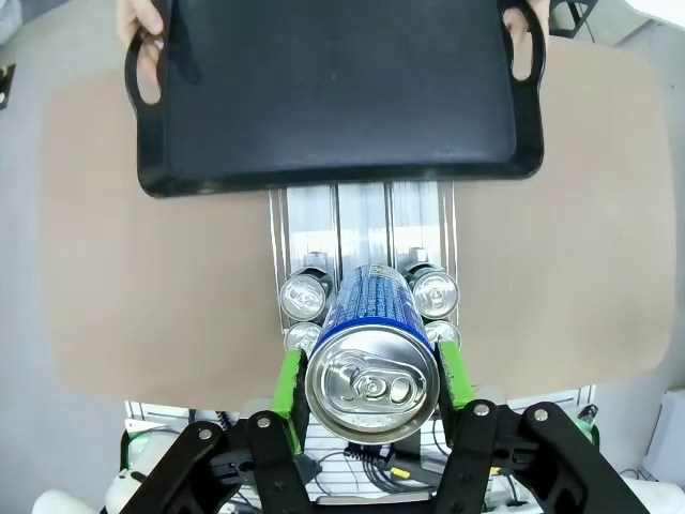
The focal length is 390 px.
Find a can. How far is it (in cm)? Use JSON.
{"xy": [371, 382], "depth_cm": 13.4}
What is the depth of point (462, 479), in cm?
8.0
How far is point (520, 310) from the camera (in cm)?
54.6
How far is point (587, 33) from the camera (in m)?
1.264
